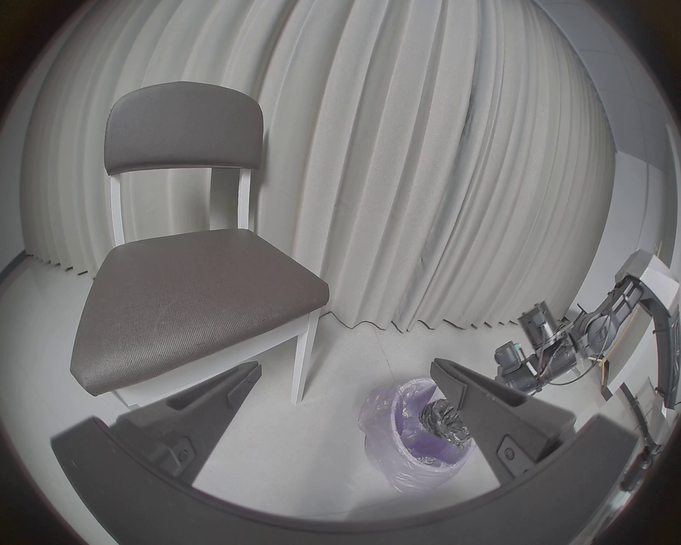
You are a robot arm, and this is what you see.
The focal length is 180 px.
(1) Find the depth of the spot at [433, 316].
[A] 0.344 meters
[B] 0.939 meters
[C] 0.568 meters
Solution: B
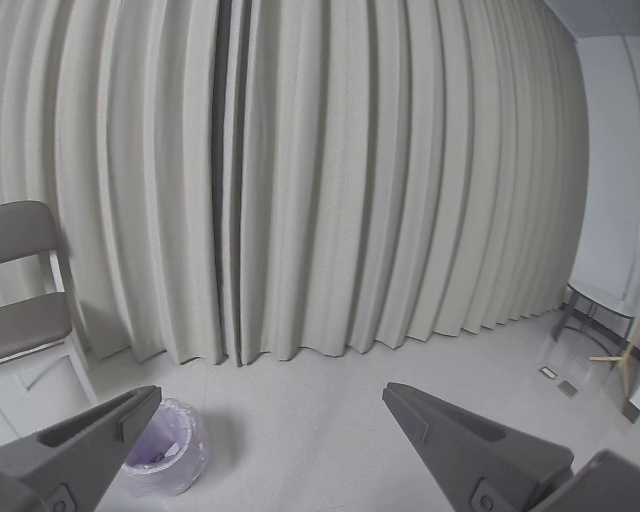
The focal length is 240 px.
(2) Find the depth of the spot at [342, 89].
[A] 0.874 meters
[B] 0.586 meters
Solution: A
